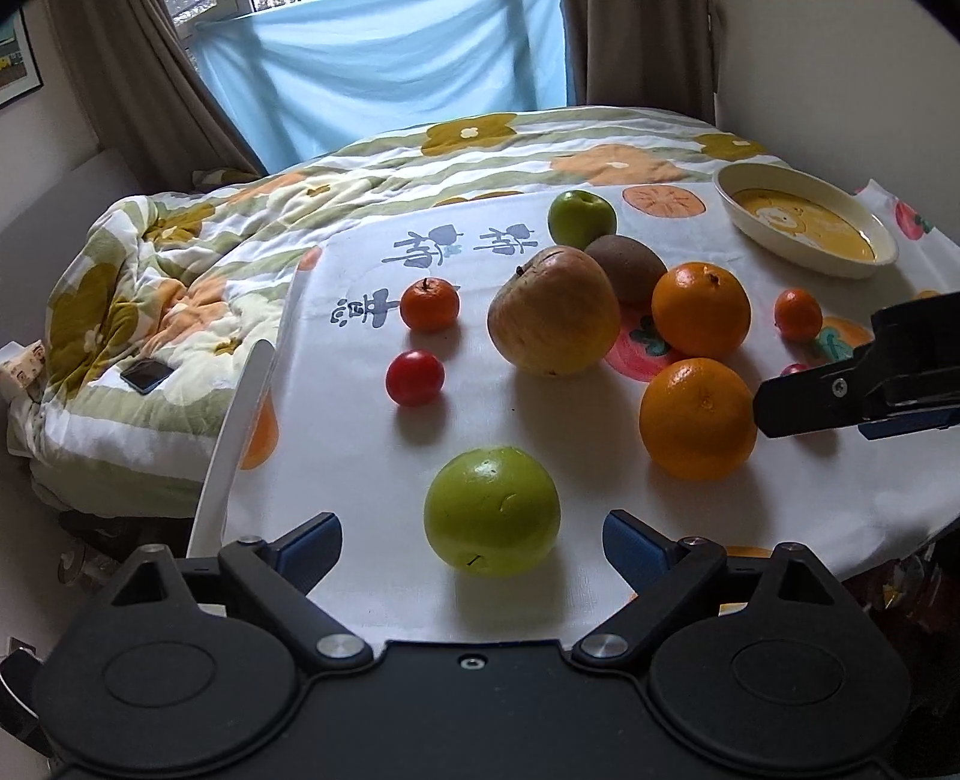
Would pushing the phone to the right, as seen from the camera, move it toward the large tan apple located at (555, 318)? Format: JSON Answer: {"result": "yes"}
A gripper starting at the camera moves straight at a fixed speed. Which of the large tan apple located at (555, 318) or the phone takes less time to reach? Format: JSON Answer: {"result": "the large tan apple"}
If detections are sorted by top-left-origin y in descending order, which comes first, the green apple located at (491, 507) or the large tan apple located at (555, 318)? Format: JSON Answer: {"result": "the green apple"}
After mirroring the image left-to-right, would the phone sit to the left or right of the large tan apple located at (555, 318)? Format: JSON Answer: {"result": "right"}
